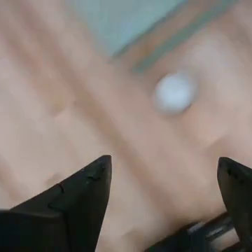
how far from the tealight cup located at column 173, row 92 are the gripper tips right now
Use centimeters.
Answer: 23.7
